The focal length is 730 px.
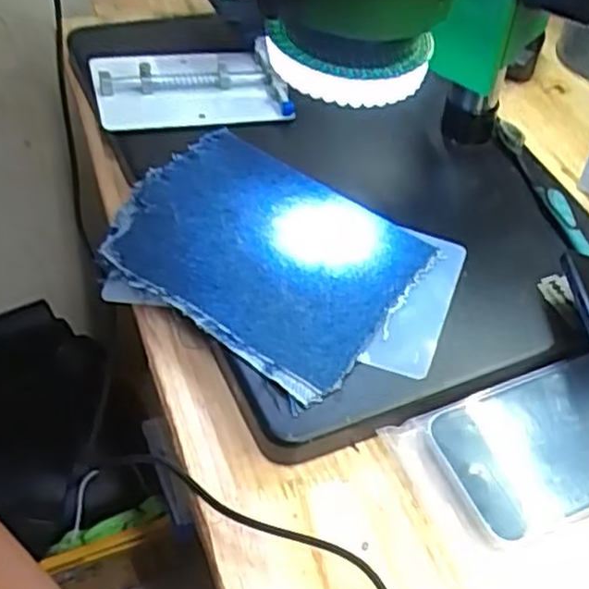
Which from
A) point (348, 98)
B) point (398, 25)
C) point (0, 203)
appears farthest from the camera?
point (0, 203)

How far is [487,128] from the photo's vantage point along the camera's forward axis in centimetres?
49.6

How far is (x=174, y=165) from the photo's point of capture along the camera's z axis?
461 mm

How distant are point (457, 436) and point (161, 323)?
16.8cm

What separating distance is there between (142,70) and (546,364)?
312 mm

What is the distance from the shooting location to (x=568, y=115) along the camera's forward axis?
568 mm

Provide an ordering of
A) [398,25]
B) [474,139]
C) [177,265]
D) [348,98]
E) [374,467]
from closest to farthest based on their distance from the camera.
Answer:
[398,25] < [348,98] < [374,467] < [177,265] < [474,139]

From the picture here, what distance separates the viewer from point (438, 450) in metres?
0.343

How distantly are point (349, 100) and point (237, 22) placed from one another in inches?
8.34

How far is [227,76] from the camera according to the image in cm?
51.8

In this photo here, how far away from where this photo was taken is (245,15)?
493 millimetres

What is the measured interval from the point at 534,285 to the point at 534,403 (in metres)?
0.079

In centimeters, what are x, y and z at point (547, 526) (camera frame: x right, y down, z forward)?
(11.7, 10.7, 31.5)

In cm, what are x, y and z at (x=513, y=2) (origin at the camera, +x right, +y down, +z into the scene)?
(11.1, -14.6, 37.6)

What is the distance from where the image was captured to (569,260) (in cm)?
38.6

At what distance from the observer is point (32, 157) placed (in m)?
0.745

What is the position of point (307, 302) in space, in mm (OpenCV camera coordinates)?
(8, 5, 389)

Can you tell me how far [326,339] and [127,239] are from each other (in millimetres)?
132

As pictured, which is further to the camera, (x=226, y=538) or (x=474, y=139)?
(x=474, y=139)

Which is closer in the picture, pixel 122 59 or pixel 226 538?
pixel 226 538

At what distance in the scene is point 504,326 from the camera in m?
0.390

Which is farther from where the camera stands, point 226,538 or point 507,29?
point 507,29

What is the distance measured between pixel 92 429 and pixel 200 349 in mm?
556
